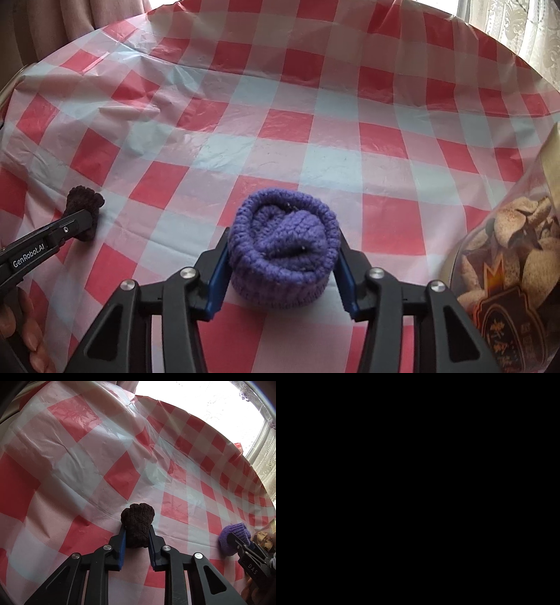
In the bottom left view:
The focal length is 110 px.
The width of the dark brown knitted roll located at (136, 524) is 3.3 centimeters.
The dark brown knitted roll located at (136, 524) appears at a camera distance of 10.9 centimeters.
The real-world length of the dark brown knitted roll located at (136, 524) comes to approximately 4.8 centimeters.
